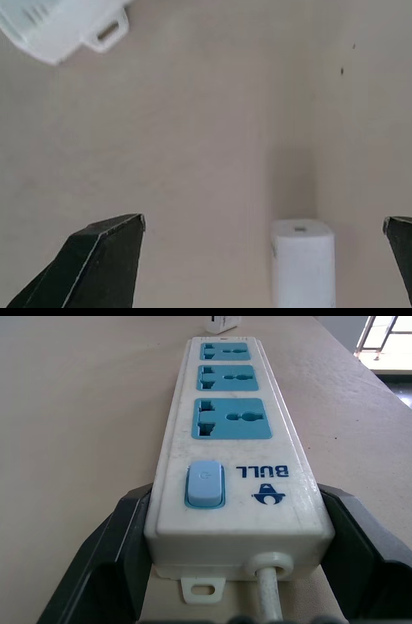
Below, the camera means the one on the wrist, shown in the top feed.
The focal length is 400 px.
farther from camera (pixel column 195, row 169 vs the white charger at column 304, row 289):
Pixel column 195, row 169.
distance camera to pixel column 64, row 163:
19 centimetres.
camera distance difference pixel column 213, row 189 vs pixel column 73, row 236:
11 centimetres.
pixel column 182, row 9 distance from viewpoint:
18 centimetres.
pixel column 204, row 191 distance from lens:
19 centimetres.
